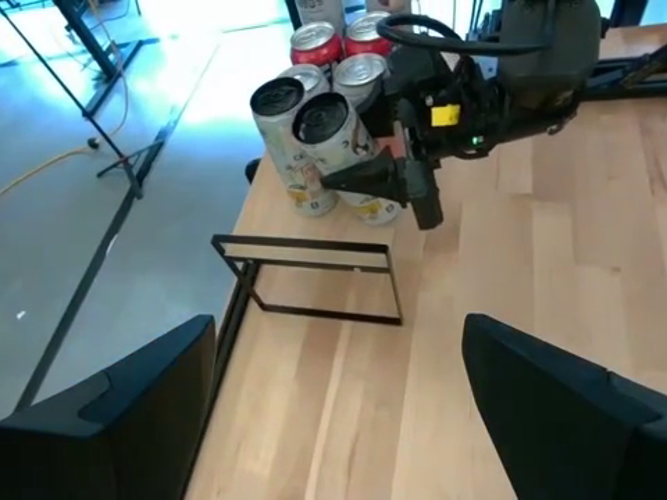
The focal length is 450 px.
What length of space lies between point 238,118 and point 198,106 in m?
0.32

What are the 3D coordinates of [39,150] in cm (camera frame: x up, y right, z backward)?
(60.4, -178.3, -257.0)

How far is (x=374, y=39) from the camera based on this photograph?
0.51m

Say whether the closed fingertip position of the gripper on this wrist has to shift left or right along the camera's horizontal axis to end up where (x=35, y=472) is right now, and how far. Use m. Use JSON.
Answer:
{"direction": "left", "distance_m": 0.031}

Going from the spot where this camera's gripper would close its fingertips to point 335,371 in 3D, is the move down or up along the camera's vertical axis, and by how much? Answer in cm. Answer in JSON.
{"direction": "down", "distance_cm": 13.5}

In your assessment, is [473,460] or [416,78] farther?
[473,460]

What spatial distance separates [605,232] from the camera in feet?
2.00

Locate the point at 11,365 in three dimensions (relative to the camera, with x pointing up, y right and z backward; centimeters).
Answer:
(-48.1, -133.0, -172.9)

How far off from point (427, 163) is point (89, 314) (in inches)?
71.81

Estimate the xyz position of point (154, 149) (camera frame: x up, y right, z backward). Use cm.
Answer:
(53.5, -95.0, -231.6)

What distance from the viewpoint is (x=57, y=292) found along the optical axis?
1.90 m

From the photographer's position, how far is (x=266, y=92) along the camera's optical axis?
1.424ft

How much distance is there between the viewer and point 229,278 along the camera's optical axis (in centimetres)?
175.2

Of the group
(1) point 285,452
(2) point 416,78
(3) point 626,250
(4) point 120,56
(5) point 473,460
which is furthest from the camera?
(4) point 120,56

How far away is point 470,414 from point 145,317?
4.973 ft

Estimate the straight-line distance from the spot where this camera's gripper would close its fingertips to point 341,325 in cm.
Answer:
50.8

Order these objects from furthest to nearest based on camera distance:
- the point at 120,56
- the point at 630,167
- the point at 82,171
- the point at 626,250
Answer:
the point at 120,56 > the point at 82,171 > the point at 630,167 > the point at 626,250

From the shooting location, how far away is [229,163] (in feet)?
7.01

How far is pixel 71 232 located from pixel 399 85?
217.1cm

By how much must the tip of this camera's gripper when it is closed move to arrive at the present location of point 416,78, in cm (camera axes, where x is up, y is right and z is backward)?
(15.6, 6.4, -25.4)

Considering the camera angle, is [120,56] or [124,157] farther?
[120,56]

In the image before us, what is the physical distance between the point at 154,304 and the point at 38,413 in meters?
1.84

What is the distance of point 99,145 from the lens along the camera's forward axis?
8.097ft

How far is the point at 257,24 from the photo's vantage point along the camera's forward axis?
281.5 cm

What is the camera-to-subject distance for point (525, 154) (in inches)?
27.80

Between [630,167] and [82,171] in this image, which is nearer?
[630,167]

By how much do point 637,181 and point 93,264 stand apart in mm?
1995
